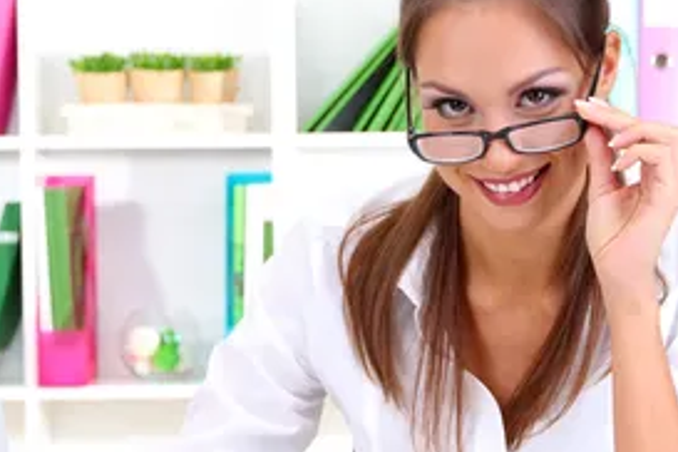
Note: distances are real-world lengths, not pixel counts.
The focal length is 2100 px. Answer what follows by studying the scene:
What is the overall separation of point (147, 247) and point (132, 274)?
0.05m

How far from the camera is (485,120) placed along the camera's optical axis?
1.78 metres

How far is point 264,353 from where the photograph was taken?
197cm

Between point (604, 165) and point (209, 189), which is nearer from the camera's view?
point (604, 165)

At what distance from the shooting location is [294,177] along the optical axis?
11.3ft

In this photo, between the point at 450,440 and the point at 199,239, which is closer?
the point at 450,440

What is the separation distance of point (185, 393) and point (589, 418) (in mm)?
1581

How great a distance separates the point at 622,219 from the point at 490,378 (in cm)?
27

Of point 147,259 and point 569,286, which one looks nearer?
point 569,286

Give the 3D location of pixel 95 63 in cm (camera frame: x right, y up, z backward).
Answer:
(-40, 26, -342)

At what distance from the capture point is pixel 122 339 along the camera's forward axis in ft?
11.6

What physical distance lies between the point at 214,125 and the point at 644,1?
72 centimetres

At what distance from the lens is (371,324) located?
1.94m

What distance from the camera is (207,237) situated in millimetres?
3566

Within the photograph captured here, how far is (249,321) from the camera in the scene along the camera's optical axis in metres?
2.00

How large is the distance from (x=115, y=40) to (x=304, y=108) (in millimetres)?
342

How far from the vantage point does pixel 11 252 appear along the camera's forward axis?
3416 millimetres

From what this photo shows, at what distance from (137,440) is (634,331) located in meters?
2.03

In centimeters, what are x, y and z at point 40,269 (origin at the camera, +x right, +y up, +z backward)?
(-48, -7, -338)

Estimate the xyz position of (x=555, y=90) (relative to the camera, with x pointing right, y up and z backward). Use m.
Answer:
(0.18, 0.11, -1.79)

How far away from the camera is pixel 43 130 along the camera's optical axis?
356 centimetres
